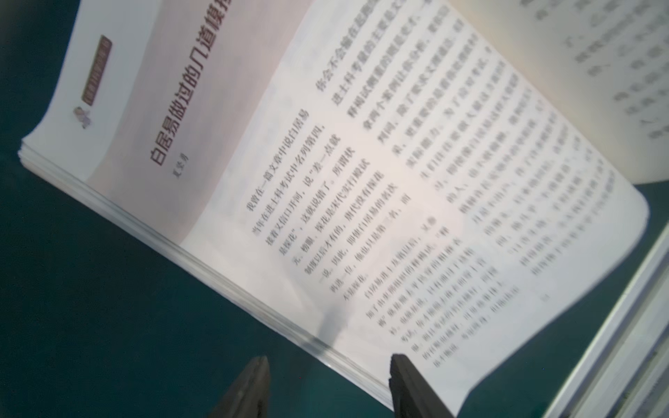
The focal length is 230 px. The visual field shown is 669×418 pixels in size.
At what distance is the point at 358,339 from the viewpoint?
13.5cm

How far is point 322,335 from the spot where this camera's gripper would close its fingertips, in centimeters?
4.3

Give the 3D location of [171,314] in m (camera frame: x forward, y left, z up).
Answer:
(0.131, 0.090, -0.050)

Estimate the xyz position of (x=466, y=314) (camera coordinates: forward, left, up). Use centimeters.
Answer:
(13.1, -7.6, -5.1)

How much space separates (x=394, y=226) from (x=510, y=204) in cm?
6.0

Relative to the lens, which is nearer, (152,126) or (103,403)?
(152,126)

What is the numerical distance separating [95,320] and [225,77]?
0.142 m

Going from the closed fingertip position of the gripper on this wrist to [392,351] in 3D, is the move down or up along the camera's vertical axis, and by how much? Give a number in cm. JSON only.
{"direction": "down", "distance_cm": 2.3}

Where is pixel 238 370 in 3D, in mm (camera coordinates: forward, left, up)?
(137, 55, -84)

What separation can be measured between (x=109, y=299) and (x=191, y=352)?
0.052 metres

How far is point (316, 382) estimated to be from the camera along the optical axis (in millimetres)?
140

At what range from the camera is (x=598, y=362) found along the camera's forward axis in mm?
146

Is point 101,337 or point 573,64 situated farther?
point 101,337

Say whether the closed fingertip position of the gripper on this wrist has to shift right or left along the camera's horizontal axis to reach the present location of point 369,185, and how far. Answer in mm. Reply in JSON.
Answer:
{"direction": "right", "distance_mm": 19}

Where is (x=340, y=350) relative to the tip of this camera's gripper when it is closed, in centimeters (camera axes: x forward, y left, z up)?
(4.2, -0.6, -2.2)

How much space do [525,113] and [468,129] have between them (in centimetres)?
2.8

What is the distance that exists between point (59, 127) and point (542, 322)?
0.886ft

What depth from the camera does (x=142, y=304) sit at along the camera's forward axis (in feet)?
0.425

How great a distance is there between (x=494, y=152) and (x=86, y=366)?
24.5 centimetres

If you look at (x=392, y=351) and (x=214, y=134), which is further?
(x=392, y=351)

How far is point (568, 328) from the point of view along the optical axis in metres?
0.139

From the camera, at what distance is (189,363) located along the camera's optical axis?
5.34 inches

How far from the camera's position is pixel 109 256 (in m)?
0.125

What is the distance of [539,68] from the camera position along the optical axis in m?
0.107

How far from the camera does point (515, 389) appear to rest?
5.75 inches
